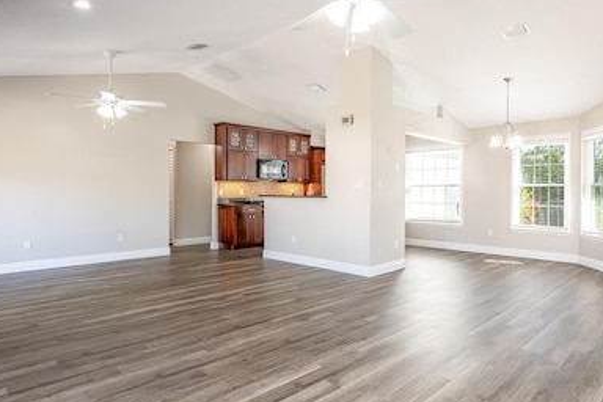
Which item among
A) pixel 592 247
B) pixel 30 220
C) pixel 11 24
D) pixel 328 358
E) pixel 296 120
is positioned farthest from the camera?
pixel 296 120

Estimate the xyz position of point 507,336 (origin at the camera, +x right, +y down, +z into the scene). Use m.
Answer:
(1.66, 1.08, 3.16)

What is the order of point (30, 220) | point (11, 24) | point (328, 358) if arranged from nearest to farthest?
point (328, 358) → point (11, 24) → point (30, 220)

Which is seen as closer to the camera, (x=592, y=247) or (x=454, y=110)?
(x=592, y=247)

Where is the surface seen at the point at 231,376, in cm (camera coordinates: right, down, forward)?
(-41, 110, 278)

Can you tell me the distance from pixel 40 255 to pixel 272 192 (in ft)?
15.2

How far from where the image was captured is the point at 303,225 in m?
6.71

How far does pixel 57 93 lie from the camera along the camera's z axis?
6868 millimetres

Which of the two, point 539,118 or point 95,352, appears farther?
point 539,118

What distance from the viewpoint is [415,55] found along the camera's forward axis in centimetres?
538

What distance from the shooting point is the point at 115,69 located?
274 inches

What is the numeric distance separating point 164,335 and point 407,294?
8.15 feet

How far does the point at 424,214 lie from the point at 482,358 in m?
6.01

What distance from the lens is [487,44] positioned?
15.2 ft

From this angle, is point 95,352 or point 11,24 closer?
point 95,352

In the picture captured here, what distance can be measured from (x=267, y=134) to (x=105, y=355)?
6.75m

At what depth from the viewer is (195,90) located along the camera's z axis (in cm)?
845

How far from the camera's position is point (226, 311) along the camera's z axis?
4.24 meters

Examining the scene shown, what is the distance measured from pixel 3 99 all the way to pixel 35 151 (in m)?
0.78

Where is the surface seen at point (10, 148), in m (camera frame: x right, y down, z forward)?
(-4.01, -0.76, 6.70)

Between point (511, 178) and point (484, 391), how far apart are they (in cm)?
562

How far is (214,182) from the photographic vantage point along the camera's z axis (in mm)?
9340

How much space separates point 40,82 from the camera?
6850 mm
